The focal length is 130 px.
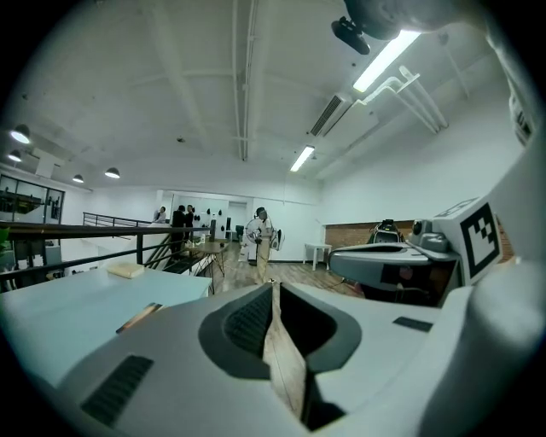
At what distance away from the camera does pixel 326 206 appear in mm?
4181

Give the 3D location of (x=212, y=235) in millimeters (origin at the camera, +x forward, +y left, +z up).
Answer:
(3667, 1825, -507)

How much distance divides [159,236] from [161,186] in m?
1.666

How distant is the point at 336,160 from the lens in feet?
10.391

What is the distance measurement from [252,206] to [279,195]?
0.948 metres

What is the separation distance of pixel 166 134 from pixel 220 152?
5.650 feet

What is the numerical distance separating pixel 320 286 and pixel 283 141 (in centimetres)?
353.7

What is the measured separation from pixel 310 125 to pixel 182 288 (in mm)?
3221

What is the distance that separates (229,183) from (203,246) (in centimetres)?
248.5

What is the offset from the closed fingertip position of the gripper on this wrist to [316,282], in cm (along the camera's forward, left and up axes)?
(262.4, -100.0, -140.5)

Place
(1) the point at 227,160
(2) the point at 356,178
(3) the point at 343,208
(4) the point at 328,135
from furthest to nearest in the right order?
(1) the point at 227,160
(3) the point at 343,208
(2) the point at 356,178
(4) the point at 328,135

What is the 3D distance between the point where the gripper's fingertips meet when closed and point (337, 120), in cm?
235.7

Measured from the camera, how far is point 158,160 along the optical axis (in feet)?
10.705

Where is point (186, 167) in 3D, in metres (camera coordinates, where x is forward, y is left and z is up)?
(3.569, 2.824, 1.677)

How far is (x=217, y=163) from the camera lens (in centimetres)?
380.7

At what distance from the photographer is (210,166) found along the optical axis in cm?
375.4

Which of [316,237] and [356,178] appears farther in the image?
[316,237]

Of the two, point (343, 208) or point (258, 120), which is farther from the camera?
point (343, 208)

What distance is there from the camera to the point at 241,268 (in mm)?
3234

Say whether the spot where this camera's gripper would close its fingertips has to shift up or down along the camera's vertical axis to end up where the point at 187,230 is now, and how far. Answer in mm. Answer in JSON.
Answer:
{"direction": "down", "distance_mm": 138}

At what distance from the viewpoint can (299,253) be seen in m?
4.323

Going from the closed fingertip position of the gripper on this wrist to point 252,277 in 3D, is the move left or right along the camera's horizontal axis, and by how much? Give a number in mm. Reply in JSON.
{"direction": "left", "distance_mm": 479}

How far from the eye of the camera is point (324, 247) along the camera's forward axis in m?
3.790

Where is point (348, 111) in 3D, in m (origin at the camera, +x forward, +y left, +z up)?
(1.342, -1.053, 1.517)

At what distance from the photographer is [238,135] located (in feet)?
8.918

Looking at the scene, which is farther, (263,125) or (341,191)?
(341,191)

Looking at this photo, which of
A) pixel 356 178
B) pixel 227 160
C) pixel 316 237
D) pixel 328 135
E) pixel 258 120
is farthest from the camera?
pixel 316 237
